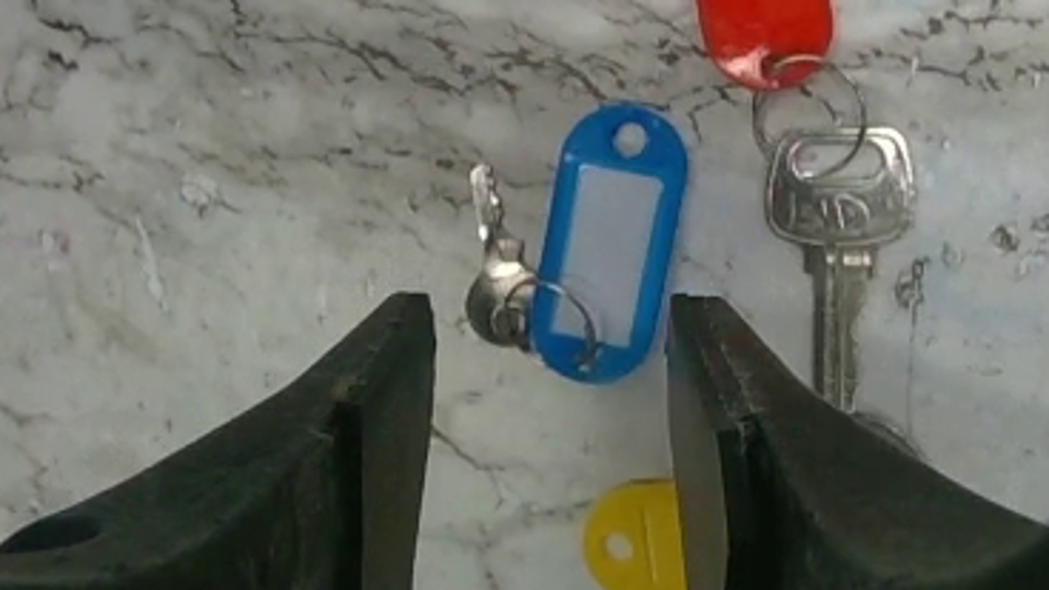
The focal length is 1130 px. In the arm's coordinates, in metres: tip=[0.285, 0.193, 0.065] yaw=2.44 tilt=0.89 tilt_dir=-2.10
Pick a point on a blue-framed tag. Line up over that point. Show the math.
Blue-framed tag: at (611, 237)
Where the gripper would land: (612, 278)
Gap right in the picture ≈ -0.001 m
Gap up in the picture ≈ 0.007 m
Picture right, in the arm's axes = (cos(yaw), sin(yaw)) = (cos(2.44), sin(2.44)) = (-0.764, 0.645)
Picture up, in the arm's axes = (-sin(yaw), cos(yaw)) = (-0.645, -0.764)
Move = gap right × picture right + gap up × picture up = -0.001 × (-0.764, 0.645) + 0.007 × (-0.645, -0.764) = (-0.004, -0.006) m
Goal = tip + move = (0.285, 0.193) + (-0.004, -0.006) = (0.281, 0.187) m
Length of the move = √((-0.004)² + (-0.006)²) = 0.007 m
Lined up before the move (within 0.02 m)? 0.007 < 0.02, so yes
